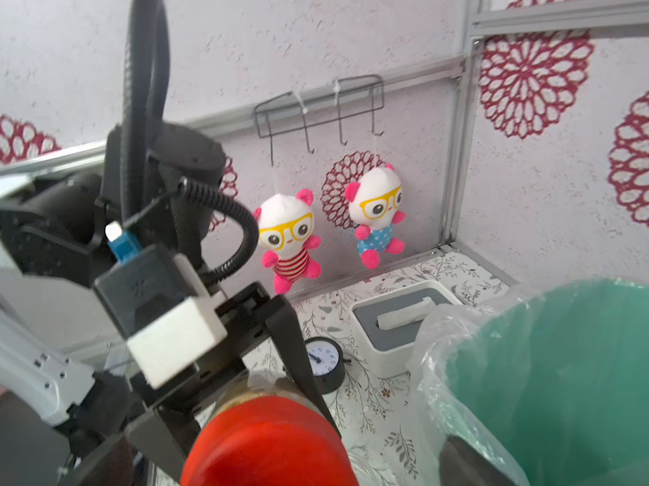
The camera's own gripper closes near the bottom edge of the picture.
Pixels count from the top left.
[request] In the approach direction, what's the distance between the fingertips and the mint-green bin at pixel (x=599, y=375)?
[reply] Roughly 16.0 centimetres ahead of the tips.
[request] Is the mint-green bin right of the gripper or left of it?
[reply] Right.
